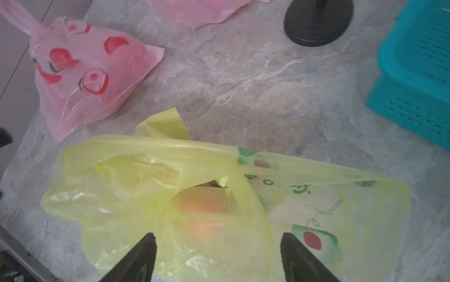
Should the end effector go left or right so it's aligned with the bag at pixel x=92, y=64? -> Left
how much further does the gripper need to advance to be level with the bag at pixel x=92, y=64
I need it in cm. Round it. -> About 28cm
